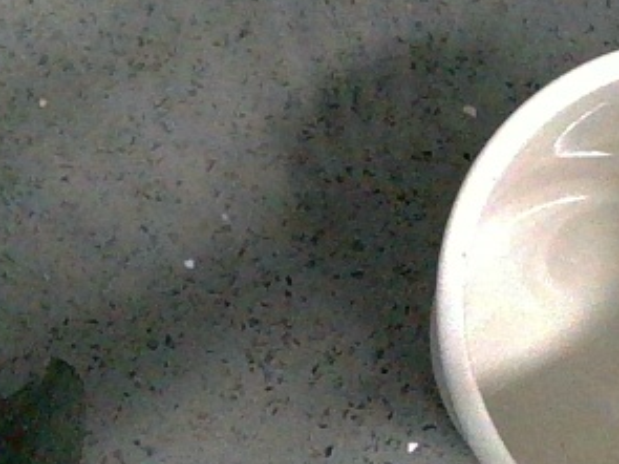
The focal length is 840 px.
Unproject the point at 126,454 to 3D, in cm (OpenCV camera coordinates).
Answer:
(-4.4, 5.4, 20.6)

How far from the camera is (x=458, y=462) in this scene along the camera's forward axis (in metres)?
0.201

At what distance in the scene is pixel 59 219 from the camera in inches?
8.76

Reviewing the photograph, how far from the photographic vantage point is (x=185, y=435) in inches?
8.11

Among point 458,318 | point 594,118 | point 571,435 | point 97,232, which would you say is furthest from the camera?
point 97,232

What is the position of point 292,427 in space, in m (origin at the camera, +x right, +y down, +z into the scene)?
(-0.004, 0.047, 0.205)

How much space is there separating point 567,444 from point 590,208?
2.30 inches

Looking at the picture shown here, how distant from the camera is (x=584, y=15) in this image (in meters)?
0.229

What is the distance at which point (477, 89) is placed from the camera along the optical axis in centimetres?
22.5

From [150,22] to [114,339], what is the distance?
0.293 feet

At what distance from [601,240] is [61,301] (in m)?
0.138

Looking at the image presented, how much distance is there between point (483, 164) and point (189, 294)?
10.1 centimetres

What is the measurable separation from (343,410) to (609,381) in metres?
0.065

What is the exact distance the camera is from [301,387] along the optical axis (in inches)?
8.17

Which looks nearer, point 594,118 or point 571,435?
point 594,118

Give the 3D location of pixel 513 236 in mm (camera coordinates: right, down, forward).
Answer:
(51, 1, 208)

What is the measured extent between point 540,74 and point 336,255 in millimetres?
75

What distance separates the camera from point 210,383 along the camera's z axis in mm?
209

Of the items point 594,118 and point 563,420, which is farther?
point 563,420

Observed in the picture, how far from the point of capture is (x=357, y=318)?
211 millimetres

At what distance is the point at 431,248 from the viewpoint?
214mm

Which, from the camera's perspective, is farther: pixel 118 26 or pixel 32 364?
pixel 118 26

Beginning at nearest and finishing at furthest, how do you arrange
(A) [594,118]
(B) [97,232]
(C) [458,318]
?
(C) [458,318]
(A) [594,118]
(B) [97,232]
